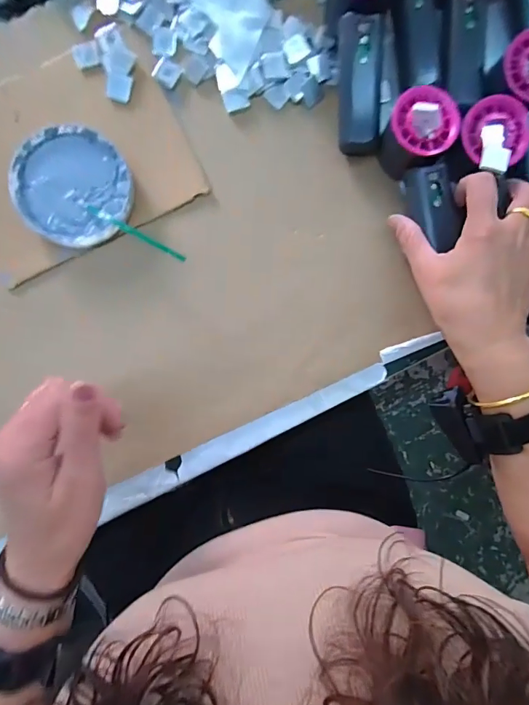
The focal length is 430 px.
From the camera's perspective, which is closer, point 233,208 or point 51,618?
point 51,618

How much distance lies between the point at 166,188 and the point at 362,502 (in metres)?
0.438

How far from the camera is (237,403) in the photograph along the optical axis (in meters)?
0.405

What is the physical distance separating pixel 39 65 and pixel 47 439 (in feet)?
1.173

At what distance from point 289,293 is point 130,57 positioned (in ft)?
0.837

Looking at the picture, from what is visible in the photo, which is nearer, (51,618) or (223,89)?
(51,618)

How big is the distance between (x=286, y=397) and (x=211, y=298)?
0.376ft

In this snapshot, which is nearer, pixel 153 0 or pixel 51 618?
pixel 51 618

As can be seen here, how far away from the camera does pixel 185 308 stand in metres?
0.410

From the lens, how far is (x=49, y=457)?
0.867 ft

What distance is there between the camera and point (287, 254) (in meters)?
0.398

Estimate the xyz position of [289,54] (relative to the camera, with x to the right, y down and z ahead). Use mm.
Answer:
(24, -270, 414)

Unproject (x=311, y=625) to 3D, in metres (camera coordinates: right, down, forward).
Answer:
(0.021, 0.122, 0.183)

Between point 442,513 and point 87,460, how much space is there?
1084mm

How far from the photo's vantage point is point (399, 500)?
22.06 inches

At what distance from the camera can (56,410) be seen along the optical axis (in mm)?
269

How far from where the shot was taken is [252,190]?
0.406 meters

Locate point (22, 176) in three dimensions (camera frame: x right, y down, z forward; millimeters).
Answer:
(-211, -152, 403)

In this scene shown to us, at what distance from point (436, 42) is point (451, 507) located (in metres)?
1.042

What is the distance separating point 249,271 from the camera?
400 millimetres

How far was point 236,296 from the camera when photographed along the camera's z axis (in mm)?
403
